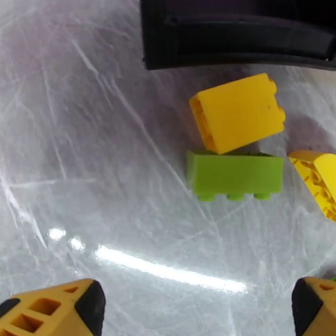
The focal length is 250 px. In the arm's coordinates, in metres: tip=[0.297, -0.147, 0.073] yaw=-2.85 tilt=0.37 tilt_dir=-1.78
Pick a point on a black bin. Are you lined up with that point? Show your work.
Black bin: at (255, 24)
Spot straight below the gripper: (182, 230)
Error right in the picture ≈ 0.029 m
Error up in the picture ≈ 0.113 m
Picture right, in the arm's axes = (cos(yaw), sin(yaw)) = (cos(-2.85), sin(-2.85)) = (-0.958, -0.287)
Picture up, in the arm's axes = (-sin(yaw), cos(yaw)) = (0.287, -0.958)
Move = error right * picture right + error up * picture up = 0.029 * (-0.958, -0.287) + 0.113 * (0.287, -0.958) = (0.005, -0.117) m
New position = tip + move = (0.297, -0.147) + (0.005, -0.117) = (0.302, -0.264) m
Distance to move = sqrt(0.005^2 + (-0.117)^2) = 0.117 m
Lined up (within 0.02 m)? 0.117 >= 0.02, so no
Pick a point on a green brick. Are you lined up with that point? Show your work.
Green brick: at (235, 174)
Spot straight below the gripper: (182, 230)
Error right in the picture ≈ 0.023 m
Error up in the picture ≈ 0.040 m
Picture right, in the arm's axes = (cos(yaw), sin(yaw)) = (cos(-2.85), sin(-2.85)) = (-0.958, -0.287)
Picture up, in the arm's axes = (-sin(yaw), cos(yaw)) = (0.287, -0.958)
Move = error right * picture right + error up * picture up = 0.023 * (-0.958, -0.287) + 0.040 * (0.287, -0.958) = (-0.011, -0.045) m
New position = tip + move = (0.297, -0.147) + (-0.011, -0.045) = (0.286, -0.192) m
Distance to move = sqrt((-0.011)^2 + (-0.045)^2) = 0.046 m
Lined up (within 0.02 m)? 0.046 >= 0.02, so no
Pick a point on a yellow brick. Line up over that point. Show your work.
Yellow brick: at (237, 112)
Spot straight below the gripper: (182, 230)
Error right in the picture ≈ 0.023 m
Error up in the picture ≈ 0.070 m
Picture right, in the arm's axes = (cos(yaw), sin(yaw)) = (cos(-2.85), sin(-2.85)) = (-0.958, -0.287)
Picture up, in the arm's axes = (-sin(yaw), cos(yaw)) = (0.287, -0.958)
Move = error right * picture right + error up * picture up = 0.023 * (-0.958, -0.287) + 0.070 * (0.287, -0.958) = (-0.002, -0.074) m
New position = tip + move = (0.297, -0.147) + (-0.002, -0.074) = (0.295, -0.221) m
Distance to move = sqrt((-0.002)^2 + (-0.074)^2) = 0.074 m
Already lined up (within 0.02 m)? 0.074 >= 0.02, so no
